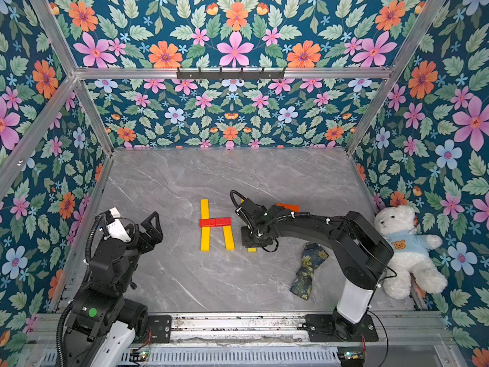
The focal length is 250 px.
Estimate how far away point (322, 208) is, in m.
1.02
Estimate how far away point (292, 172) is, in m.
1.14
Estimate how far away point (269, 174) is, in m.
1.14
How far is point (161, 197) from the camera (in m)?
1.06
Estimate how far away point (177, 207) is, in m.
1.03
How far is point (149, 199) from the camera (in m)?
1.05
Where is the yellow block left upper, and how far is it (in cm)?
(205, 240), 91.7 cm
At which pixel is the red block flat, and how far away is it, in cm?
(203, 222), 98.2 cm
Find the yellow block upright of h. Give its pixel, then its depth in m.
(204, 204), 1.021 m
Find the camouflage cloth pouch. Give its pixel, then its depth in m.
(302, 283), 0.811 m
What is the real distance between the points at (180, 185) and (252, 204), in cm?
43.0
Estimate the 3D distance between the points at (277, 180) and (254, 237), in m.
0.39
